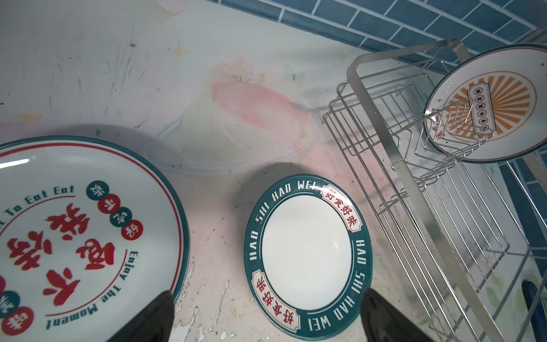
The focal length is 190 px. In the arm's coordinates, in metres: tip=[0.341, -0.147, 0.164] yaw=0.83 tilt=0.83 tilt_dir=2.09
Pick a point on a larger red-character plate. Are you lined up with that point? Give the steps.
Larger red-character plate: pixel (74, 236)
Where the gripper would land, going straight down: (222, 271)
Gap right in the image: about -0.140 m
Gap up in the image: about 0.035 m
Image right, in the arm's axes = (cos(yaw), sin(yaw)) = (cos(0.83), sin(0.83)) = (0.675, 0.738)
Image up, in the arm's axes = (-sin(yaw), cos(yaw)) = (-0.738, 0.675)
Move = gap right * image right + gap up * image up = -0.140 * (0.675, 0.738) + 0.035 * (-0.738, 0.675) = (-0.120, -0.080) m
New position = tip + move = (0.341, -0.147) + (-0.120, -0.080) = (0.221, -0.227) m
Length of the move = sqrt((-0.120)^2 + (-0.080)^2) = 0.144 m
Lined up (within 0.02 m)? 0.144 >= 0.02, so no
